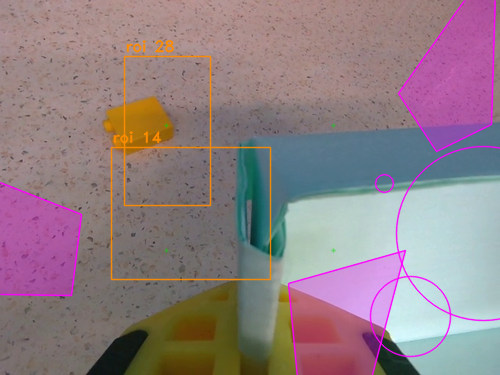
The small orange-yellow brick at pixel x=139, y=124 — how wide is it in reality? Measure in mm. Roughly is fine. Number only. 40
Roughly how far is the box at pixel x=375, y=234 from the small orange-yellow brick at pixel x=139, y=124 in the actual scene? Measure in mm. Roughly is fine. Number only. 182
